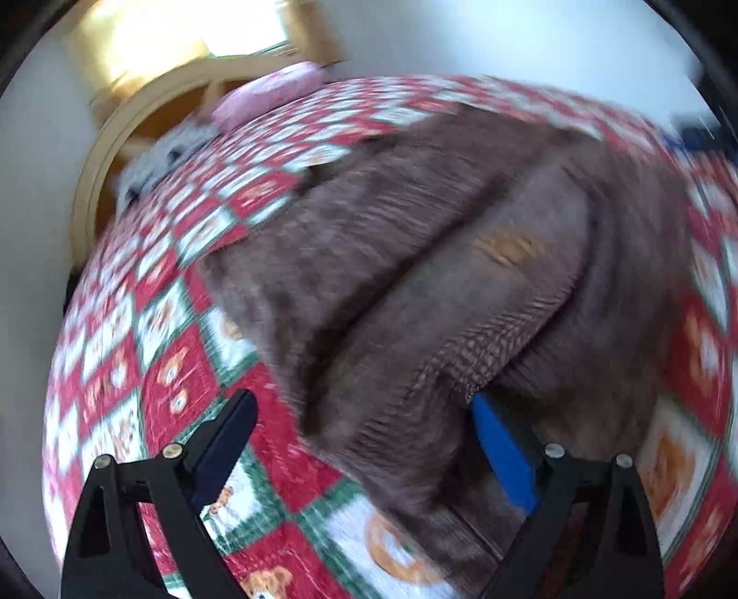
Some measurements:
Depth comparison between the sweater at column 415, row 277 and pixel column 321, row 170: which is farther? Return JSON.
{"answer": "pixel column 321, row 170"}

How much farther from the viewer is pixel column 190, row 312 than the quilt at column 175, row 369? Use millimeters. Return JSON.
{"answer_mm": 37}

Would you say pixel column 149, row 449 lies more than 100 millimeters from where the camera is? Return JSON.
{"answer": true}

